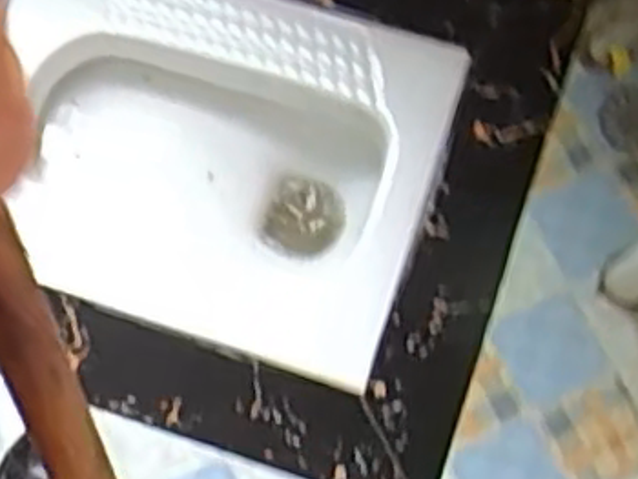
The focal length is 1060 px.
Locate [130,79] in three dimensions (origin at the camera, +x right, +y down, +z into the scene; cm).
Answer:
(-23.7, -20.1, 133.4)

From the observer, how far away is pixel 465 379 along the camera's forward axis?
44.93 inches

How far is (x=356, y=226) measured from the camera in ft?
4.408

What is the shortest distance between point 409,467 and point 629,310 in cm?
29.4

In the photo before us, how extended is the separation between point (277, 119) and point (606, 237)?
16.41 inches

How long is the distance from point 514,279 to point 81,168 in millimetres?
565

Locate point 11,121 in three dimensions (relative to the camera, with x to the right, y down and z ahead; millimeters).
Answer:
(-79, -30, 271)

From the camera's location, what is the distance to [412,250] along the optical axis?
121.5cm

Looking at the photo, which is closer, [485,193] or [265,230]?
[485,193]

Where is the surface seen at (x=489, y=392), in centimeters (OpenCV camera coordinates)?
(18.3, 16.5, 113.7)

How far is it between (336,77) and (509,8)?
22.6 centimetres

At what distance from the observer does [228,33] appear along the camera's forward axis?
1304 millimetres

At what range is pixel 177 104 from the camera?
1.338 meters

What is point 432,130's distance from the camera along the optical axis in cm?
125.2

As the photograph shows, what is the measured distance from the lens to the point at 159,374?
1153 millimetres

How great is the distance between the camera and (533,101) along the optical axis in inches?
48.66

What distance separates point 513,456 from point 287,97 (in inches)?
19.78

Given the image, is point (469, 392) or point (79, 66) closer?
point (469, 392)

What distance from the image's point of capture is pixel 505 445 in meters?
1.122

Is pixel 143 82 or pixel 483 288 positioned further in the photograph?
pixel 143 82

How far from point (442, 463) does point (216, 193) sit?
458 mm
